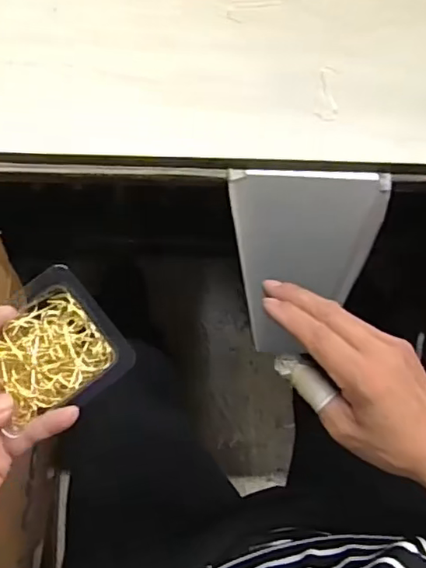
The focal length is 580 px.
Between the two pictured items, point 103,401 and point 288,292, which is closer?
point 288,292

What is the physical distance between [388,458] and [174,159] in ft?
0.846

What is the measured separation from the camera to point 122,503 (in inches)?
24.24

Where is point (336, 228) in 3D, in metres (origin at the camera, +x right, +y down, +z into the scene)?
(0.098, -0.043, 0.472)

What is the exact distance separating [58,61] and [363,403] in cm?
33.0

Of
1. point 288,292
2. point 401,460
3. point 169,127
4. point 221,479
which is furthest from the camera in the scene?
point 221,479

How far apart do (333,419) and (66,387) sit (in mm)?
167

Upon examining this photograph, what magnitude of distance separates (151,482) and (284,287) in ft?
1.107

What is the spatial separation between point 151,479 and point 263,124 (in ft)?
1.286

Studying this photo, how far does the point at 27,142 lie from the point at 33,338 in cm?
17.5

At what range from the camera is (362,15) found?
47.6 centimetres

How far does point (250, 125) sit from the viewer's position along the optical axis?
446 mm

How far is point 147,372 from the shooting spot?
0.658 m

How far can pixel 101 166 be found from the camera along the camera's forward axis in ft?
1.464

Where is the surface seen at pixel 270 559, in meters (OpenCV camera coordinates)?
(0.040, 0.189, 0.381)

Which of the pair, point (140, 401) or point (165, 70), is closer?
point (165, 70)

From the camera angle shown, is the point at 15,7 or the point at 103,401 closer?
the point at 15,7

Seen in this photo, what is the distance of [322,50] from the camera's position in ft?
1.522

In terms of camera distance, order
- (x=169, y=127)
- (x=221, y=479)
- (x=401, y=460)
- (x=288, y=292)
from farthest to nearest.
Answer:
1. (x=221, y=479)
2. (x=169, y=127)
3. (x=288, y=292)
4. (x=401, y=460)

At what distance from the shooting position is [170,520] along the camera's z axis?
0.596 m

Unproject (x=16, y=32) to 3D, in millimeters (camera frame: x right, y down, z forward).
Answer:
(-147, -186, 453)

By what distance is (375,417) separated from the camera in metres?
0.341

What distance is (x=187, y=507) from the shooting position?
1.970 ft
